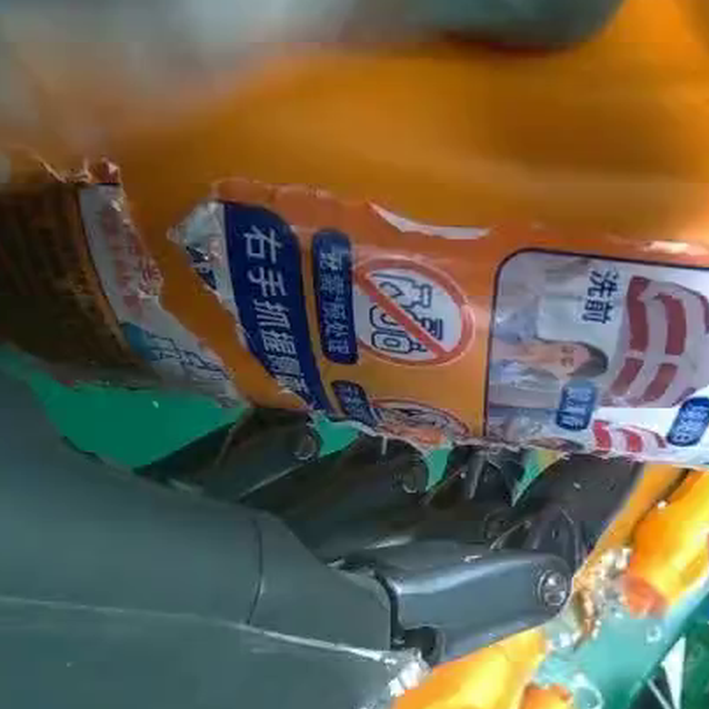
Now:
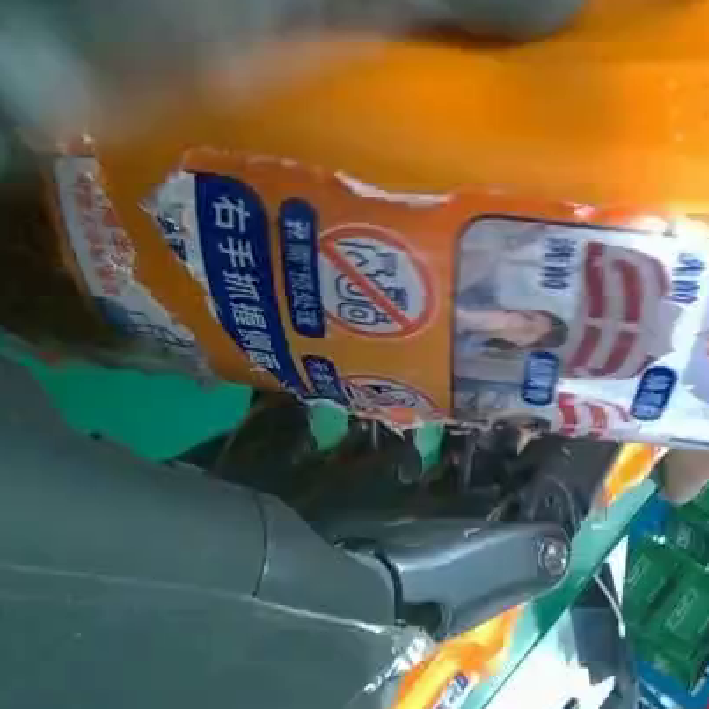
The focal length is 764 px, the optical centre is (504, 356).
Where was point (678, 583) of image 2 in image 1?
out of view
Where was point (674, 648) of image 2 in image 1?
out of view
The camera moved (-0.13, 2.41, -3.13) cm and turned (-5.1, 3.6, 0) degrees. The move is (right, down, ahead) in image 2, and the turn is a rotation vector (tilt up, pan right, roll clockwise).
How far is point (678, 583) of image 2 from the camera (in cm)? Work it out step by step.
In image 1: out of view, so can't triangulate
Estimated depth ~ 276.3 cm
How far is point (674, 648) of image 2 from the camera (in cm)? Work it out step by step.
In image 1: out of view, so can't triangulate
Estimated depth ~ 261.8 cm
